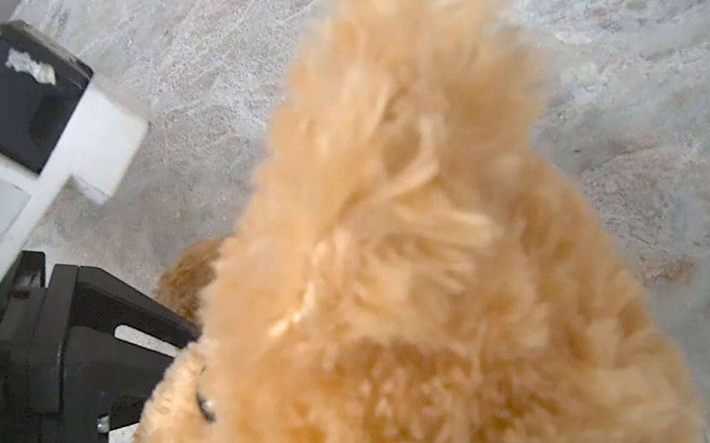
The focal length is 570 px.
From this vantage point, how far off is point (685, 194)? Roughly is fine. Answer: 26 cm.
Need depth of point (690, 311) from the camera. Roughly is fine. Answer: 24 cm.
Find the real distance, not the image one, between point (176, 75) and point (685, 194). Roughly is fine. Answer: 33 cm.
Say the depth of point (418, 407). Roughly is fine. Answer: 7 cm.
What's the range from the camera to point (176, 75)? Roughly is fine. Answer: 42 cm.
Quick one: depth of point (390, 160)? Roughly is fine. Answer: 8 cm.
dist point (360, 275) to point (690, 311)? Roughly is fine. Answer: 22 cm.
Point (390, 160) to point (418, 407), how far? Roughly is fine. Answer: 3 cm.
